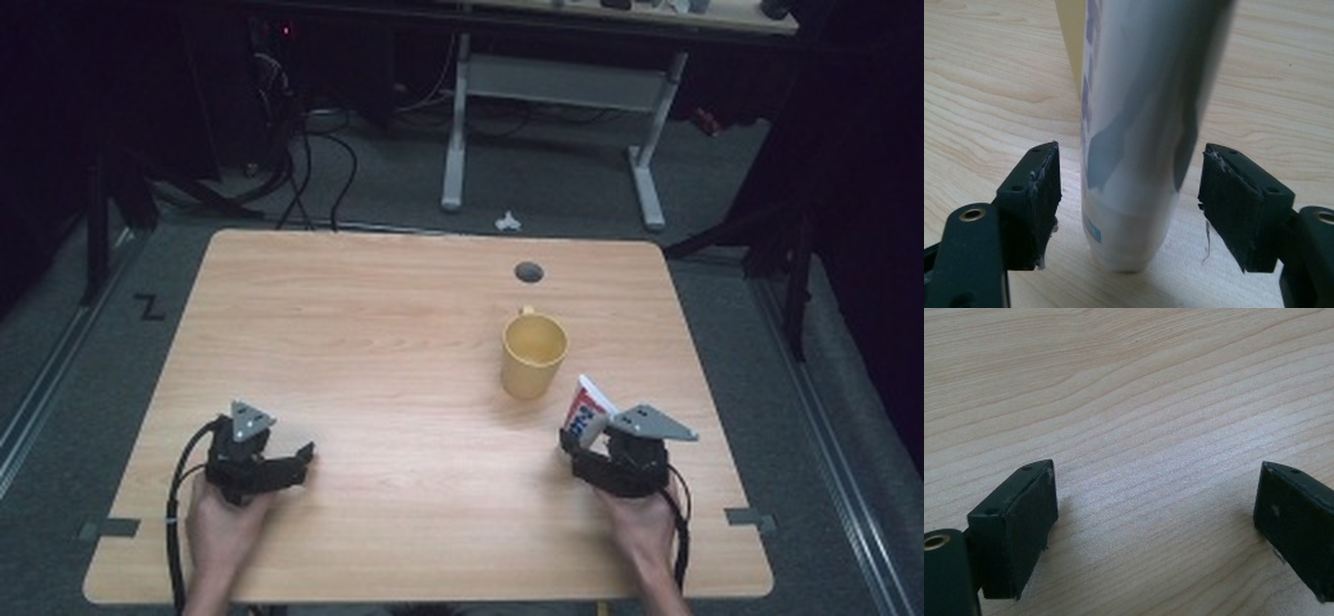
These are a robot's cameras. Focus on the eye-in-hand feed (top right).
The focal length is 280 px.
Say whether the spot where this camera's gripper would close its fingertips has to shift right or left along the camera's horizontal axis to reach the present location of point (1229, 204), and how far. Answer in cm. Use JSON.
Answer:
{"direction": "right", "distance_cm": 3.1}

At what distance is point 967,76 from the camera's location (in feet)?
0.767

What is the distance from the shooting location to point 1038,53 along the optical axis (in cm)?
25.7

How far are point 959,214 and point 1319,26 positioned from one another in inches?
14.03

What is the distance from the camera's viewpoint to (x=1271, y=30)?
0.944ft

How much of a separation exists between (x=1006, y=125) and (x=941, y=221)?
0.259 feet

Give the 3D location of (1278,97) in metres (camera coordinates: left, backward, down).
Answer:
(-0.116, -0.226, -0.045)

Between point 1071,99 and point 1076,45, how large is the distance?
0.197ft

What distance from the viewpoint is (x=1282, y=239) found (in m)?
0.077

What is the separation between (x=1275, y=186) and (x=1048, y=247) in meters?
0.116

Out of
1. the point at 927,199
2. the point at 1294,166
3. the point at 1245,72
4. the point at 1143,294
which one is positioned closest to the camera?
the point at 1143,294

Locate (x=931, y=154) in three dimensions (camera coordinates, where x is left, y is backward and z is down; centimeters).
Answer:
(13.7, -18.2, 0.0)

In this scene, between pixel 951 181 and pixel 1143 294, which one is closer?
pixel 1143 294

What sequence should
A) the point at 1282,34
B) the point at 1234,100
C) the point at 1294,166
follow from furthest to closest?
the point at 1282,34 → the point at 1234,100 → the point at 1294,166

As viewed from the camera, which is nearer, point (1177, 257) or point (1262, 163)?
point (1177, 257)

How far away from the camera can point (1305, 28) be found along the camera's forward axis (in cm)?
29.1

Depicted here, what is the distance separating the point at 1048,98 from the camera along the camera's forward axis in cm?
21.9

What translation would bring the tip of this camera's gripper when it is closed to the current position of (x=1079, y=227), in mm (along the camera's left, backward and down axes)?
(28, -43, 35)

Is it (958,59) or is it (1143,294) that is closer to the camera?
(1143,294)

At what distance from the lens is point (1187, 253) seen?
14.9cm

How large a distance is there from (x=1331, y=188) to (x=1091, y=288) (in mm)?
154

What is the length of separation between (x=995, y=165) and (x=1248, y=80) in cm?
20.8

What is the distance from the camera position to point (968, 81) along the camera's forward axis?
0.754 feet

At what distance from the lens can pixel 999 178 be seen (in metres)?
0.172

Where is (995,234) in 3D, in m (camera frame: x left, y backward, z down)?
(0.030, -0.059, 0.018)

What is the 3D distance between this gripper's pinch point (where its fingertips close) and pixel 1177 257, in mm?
64

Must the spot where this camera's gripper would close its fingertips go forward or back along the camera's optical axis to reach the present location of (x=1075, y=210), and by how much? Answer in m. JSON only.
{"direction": "forward", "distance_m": 0.049}
